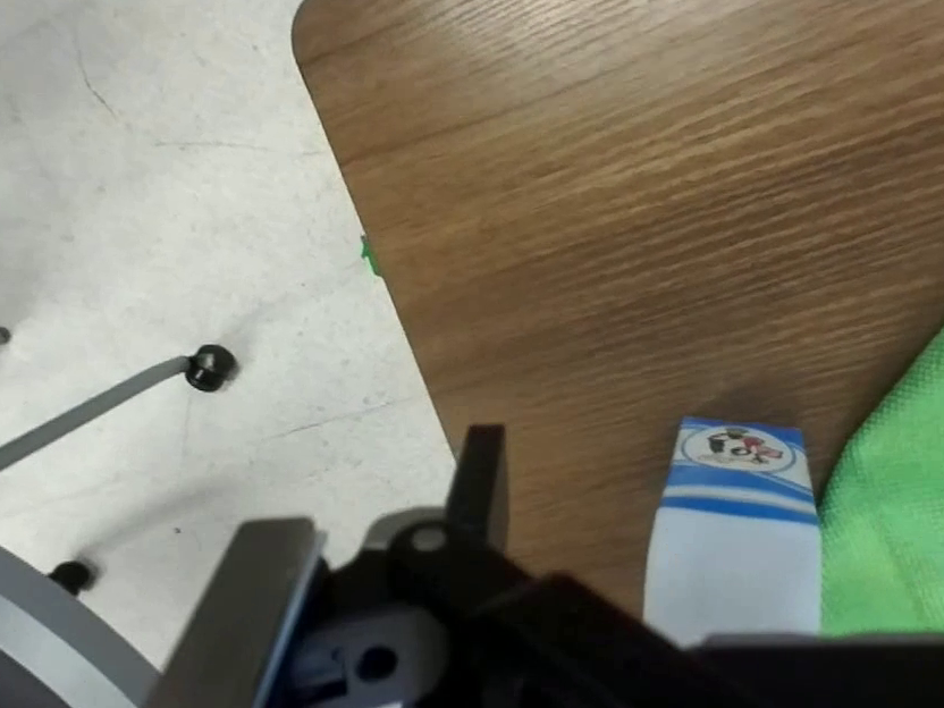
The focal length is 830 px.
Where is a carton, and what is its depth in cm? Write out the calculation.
Position in the image: (735, 553)
Edges: (651, 531), (818, 531)
Apparent size = 818 - 651 = 167 px
True size: about 3.7 cm
Distance from the camera = focal length * true size / apparent size = 830 * 3.7 / 167 = 18.4 cm
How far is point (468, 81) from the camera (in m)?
0.259
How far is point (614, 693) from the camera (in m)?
0.079
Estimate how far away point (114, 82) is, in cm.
101.7
